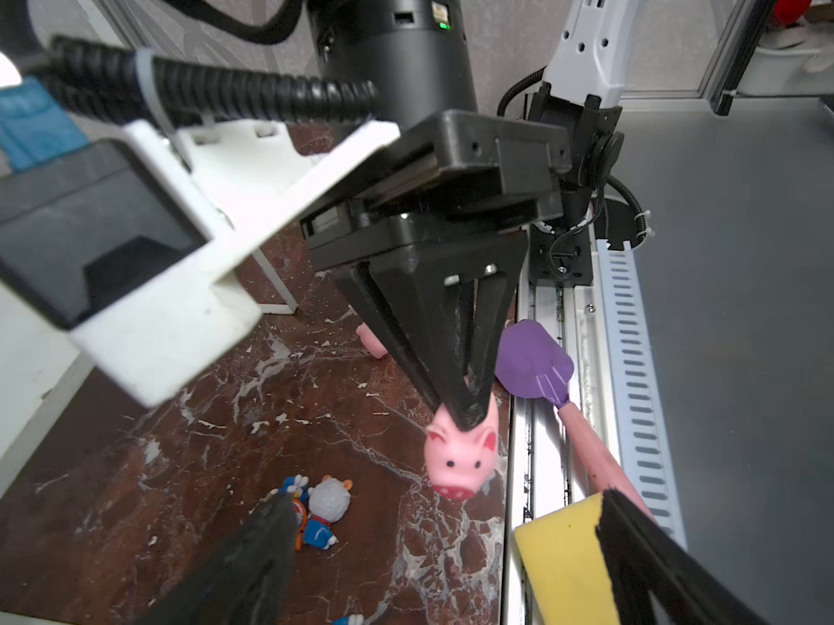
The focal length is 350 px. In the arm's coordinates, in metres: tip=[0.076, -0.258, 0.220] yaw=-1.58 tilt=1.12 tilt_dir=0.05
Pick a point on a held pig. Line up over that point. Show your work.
Held pig: pixel (461, 460)
Where the gripper would land: (475, 565)
Offset right in the picture ~ 0.002 m
Offset up in the picture ~ 0.023 m
Picture right, in the arm's axes = (cos(yaw), sin(yaw)) = (cos(-1.58), sin(-1.58)) = (-0.009, -1.000)
Picture up, in the arm's axes = (-sin(yaw), cos(yaw)) = (1.000, -0.009)
Move = offset right * picture right + offset up * picture up = 0.002 * (-0.009, -1.000) + 0.023 * (1.000, -0.009) = (0.023, -0.002) m
Goal = tip + move = (0.076, -0.258) + (0.023, -0.002) = (0.099, -0.260) m
Distance to move = sqrt(0.023**2 + (-0.002)**2) = 0.023 m
Already lined up (within 0.02 m)? 0.023 >= 0.02, so no
